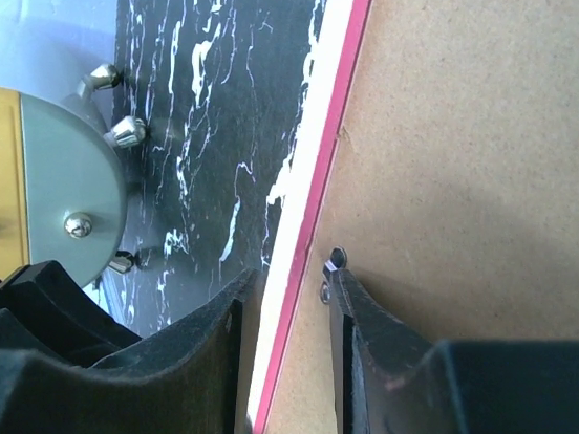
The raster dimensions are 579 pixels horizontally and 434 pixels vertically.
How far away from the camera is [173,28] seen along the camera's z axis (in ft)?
1.087

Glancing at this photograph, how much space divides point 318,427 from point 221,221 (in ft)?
0.452

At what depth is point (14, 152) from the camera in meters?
0.350

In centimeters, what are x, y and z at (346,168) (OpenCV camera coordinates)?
(1.9, -1.6, 15.3)

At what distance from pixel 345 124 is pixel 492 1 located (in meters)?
0.059

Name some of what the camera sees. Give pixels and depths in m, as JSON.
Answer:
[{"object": "rail", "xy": [324, 134], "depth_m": 0.159}]

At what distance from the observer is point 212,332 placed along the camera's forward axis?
0.091 meters

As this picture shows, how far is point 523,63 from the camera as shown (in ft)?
0.319

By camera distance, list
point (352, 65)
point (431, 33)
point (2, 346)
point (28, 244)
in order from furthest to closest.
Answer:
point (28, 244) → point (2, 346) → point (352, 65) → point (431, 33)

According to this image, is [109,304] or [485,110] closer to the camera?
[485,110]

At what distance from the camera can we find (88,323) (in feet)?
0.694

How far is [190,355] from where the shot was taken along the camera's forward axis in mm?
77

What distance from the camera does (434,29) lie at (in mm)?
118

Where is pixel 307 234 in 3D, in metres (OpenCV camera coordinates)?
(0.007, 0.007, 0.174)

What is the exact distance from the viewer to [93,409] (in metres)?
0.049

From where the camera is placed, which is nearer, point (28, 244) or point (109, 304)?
point (28, 244)

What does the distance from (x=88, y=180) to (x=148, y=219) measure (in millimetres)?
63
